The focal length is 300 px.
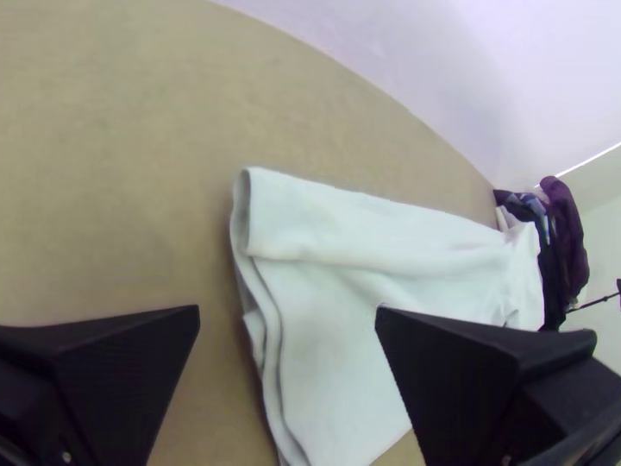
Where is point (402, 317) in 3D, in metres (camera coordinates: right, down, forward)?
(0.030, 0.027, 0.091)

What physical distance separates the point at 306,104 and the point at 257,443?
0.252m

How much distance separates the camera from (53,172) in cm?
10.1

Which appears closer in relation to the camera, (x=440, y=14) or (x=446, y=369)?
(x=446, y=369)

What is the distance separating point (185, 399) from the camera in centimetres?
11.0

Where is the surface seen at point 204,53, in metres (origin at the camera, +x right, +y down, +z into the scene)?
(-0.079, -0.140, 0.190)

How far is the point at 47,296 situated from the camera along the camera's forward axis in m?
0.086

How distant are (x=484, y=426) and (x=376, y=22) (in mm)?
503

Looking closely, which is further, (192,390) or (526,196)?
(526,196)

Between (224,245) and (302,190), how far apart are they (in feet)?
0.164

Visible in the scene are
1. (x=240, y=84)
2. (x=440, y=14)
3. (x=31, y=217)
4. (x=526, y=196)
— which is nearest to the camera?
(x=31, y=217)

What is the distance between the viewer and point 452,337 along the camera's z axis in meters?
0.066

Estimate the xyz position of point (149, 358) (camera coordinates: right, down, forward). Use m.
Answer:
(-0.043, 0.034, 0.067)

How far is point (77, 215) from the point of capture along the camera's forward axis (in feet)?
0.345

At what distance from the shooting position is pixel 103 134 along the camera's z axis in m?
0.124

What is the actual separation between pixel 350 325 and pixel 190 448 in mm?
106

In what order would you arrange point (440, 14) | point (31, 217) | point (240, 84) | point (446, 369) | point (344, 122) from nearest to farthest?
point (446, 369), point (31, 217), point (240, 84), point (344, 122), point (440, 14)

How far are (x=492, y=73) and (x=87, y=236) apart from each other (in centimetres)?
69.3

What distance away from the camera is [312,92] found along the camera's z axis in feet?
0.850

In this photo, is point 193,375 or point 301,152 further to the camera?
point 301,152

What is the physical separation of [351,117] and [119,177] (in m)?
0.231

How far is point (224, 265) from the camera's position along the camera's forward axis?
5.73 inches

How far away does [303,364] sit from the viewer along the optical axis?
5.32 inches
